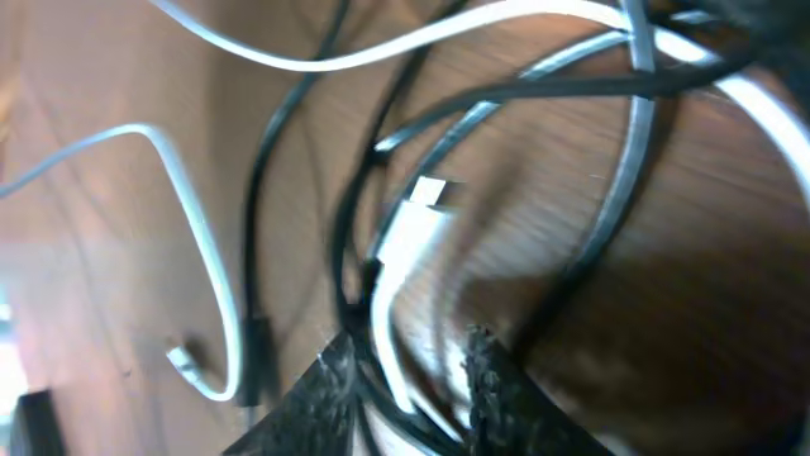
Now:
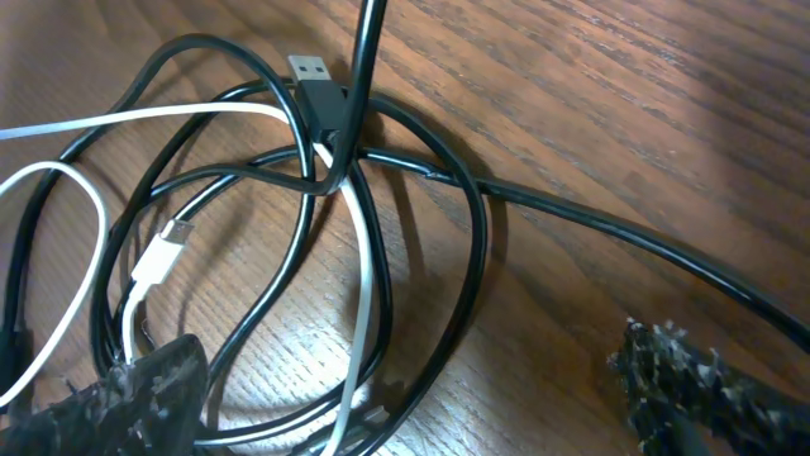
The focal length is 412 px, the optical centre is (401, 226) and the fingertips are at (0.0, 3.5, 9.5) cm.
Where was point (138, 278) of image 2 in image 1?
[385, 261]
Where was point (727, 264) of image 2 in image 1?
out of view
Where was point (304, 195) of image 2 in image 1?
[634, 103]
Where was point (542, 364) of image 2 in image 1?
out of view
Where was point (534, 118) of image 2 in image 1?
out of view
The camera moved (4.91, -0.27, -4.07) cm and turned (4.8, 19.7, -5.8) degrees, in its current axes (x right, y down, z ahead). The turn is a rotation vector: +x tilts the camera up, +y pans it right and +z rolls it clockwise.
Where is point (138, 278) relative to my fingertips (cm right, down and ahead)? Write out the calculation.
In image 1: (385, 261)
Lens distortion: small
Corrected for the turn = (385, 261) rotated by (-4.8, -19.7, 5.8) degrees = (228, 291)
Disparity in x = 228 - 138 = 90 px
Pixels from centre = 228 - 401 = -173 px
Depth = (focal length · move right - pixels from centre · move ahead) / disparity = (412 · 4.91 - (-173) · (-4.07)) / 90 = (2022.92 - 704.11) / 90 = 1318.81 / 90 = 14.7 cm
Right of the camera = (x - centre x) · depth / focal length = (138 - 401) · 14.7 / 412 = -9.4 cm
Down from the camera = (y - centre y) · depth / focal length = (278 - 226) · 14.7 / 412 = 1.9 cm
From the fingertips = (right, down, depth) - fingertips = (-9.4, 1.9, 14.7) - (0.0, 3.5, 9.5) = (-9.4, -1.6, 5.2) cm
If I closed now, would that point be between the fingertips? no
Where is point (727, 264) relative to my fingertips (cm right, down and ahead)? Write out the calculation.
In image 1: out of view, so can't triangulate
Depth ≈ 10.4 cm
Right of the camera = (x - centre x) · depth / focal length = (727 - 401) · 10.4 / 412 = 8.2 cm
Down from the camera = (y - centre y) · depth / focal length = (264 - 226) · 10.4 / 412 = 1.0 cm
From the fingertips = (right, down, depth) - fingertips = (8.2, 1.0, 10.4) - (0.0, 3.5, 9.5) = (8.2, -2.5, 0.9) cm
If I closed now, would that point be between the fingertips? no
